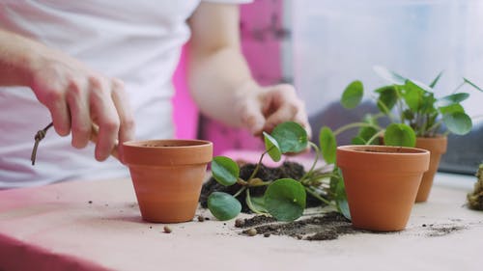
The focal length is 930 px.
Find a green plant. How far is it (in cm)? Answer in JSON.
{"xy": [277, 189], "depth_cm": 118.4}
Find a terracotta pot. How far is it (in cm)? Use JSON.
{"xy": [382, 183], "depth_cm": 114.9}
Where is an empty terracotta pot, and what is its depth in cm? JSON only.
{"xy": [167, 176], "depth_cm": 118.2}
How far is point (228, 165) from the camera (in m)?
1.225
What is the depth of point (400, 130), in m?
1.274
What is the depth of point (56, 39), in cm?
161.0
